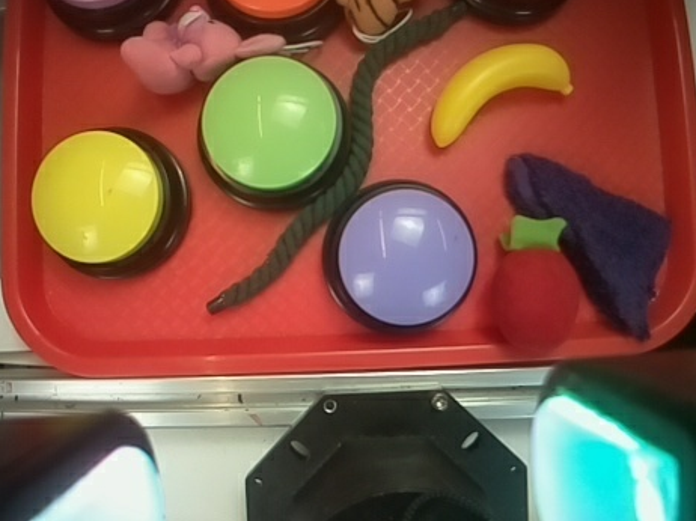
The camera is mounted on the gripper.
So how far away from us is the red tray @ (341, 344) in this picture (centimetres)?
28 cm.
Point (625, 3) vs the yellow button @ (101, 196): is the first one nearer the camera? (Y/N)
N.
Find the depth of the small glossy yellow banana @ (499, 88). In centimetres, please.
27 cm.
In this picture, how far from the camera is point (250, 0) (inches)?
10 in.
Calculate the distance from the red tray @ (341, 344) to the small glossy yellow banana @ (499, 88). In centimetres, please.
17 cm.
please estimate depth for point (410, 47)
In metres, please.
0.29 m.
